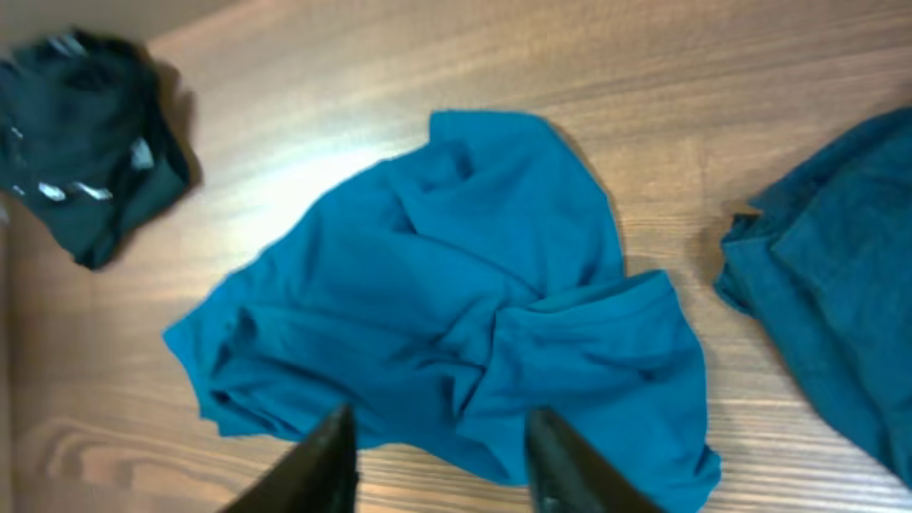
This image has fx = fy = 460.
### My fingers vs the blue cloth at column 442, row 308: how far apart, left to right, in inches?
0.4 in to the left.

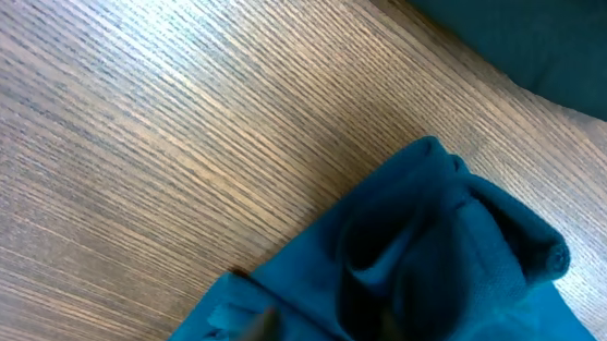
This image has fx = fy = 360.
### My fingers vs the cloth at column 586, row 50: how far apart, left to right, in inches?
3.8 in to the right.

